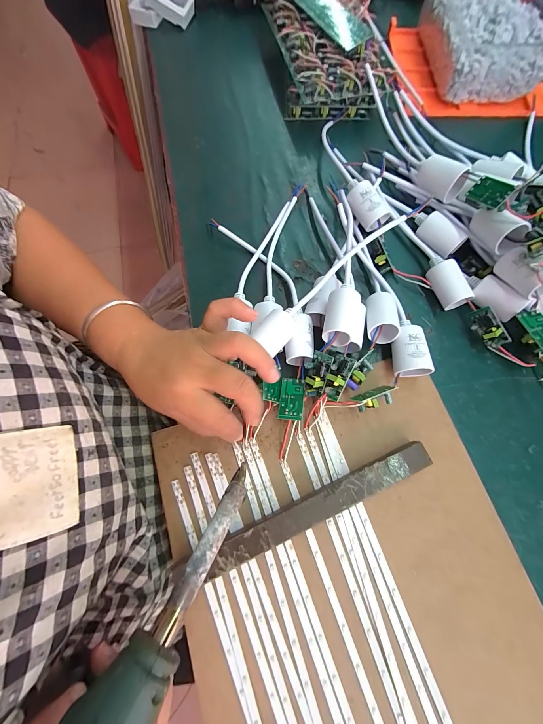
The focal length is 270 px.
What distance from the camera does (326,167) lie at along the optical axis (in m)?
0.316

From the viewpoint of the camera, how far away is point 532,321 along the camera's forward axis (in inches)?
9.49

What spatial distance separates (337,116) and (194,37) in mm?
286

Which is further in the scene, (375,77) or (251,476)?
(375,77)

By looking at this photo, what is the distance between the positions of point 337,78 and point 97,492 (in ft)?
1.560

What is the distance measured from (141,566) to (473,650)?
0.257 metres

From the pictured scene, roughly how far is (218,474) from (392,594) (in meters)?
0.164

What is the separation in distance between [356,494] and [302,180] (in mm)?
336

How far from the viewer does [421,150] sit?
33.0 centimetres

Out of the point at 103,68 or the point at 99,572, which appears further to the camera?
the point at 103,68

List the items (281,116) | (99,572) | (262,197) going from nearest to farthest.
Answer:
(99,572), (262,197), (281,116)

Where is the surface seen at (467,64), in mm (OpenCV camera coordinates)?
(224, -340, 310)

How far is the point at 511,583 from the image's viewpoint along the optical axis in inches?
8.29

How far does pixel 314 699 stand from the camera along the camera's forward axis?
0.193m

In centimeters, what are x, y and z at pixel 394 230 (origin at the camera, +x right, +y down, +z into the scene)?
(13.6, -14.5, 30.0)

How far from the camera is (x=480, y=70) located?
31.3 centimetres

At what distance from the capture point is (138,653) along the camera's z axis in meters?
0.129

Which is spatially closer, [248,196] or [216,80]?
[248,196]

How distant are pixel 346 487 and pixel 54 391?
0.216 m

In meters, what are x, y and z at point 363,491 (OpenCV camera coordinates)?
(0.073, 0.103, 0.215)

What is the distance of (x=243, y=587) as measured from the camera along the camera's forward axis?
21.2 centimetres

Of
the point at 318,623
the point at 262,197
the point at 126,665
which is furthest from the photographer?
the point at 262,197

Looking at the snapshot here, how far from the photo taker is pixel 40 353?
172 mm
